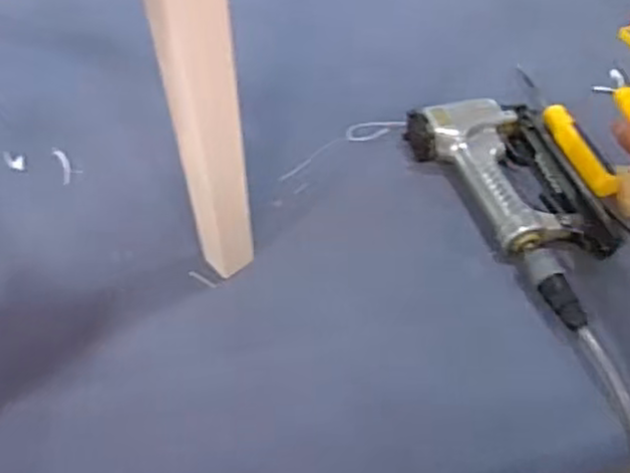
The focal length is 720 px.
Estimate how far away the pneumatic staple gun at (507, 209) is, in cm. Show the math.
Opposite edges: (407, 117), (586, 320)
Real size ≈ 24.7 cm
Size in the image = √((586 - 407)² + (320 - 117)²) = 271 px
Distance = focal length × real size / size in the image = 720 × 24.7 / 271 = 65.6 cm
